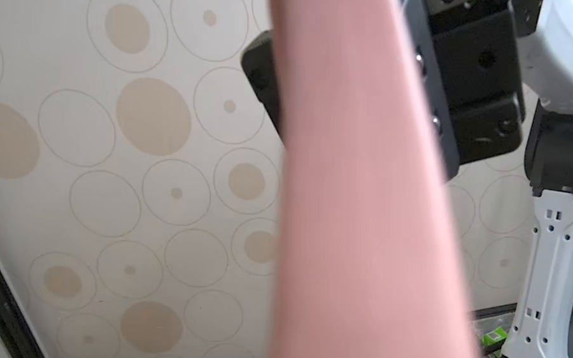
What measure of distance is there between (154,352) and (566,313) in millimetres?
701

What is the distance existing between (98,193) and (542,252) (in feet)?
2.14

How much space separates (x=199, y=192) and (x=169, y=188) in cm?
4.7

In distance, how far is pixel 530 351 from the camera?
423 millimetres

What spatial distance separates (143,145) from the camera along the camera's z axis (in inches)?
28.27

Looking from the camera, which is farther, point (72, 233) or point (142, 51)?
point (72, 233)

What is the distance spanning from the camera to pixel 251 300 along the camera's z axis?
782 millimetres

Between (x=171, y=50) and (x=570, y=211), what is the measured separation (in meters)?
0.56

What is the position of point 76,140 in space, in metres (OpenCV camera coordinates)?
(-0.303, -0.045, 0.720)

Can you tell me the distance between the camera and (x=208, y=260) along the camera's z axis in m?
0.77

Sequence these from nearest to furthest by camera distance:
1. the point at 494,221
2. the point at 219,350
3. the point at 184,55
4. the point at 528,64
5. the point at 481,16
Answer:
the point at 481,16 → the point at 528,64 → the point at 184,55 → the point at 494,221 → the point at 219,350

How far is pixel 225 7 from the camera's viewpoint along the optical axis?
2.180ft

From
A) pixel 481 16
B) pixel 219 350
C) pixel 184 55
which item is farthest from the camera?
pixel 219 350

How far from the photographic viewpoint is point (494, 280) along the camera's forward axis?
76.5 centimetres

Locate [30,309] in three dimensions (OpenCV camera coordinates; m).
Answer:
(-0.430, 0.216, 0.797)

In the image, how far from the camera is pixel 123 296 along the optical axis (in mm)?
786

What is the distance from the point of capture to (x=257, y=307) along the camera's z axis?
30.95 inches

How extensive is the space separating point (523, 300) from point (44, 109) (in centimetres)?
70.0

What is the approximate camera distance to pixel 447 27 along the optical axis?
0.16 m

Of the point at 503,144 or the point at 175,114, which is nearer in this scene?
the point at 503,144

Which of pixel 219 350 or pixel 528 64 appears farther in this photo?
pixel 219 350

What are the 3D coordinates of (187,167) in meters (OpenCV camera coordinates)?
(-0.149, -0.010, 0.725)

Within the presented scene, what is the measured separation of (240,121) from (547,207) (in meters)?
0.46
